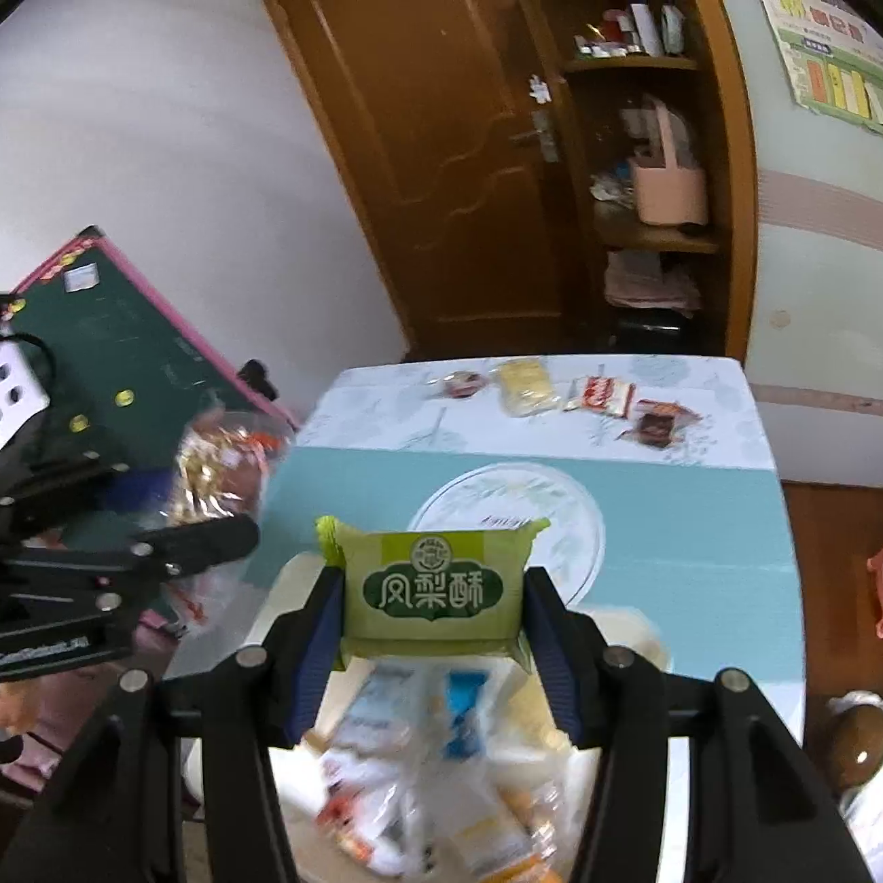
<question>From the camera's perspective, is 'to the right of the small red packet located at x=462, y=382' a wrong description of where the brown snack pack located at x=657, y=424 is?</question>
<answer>no</answer>
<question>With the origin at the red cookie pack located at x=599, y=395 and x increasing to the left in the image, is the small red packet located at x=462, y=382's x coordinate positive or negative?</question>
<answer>positive</answer>
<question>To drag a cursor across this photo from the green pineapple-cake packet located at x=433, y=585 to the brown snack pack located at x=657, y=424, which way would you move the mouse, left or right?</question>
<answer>right</answer>
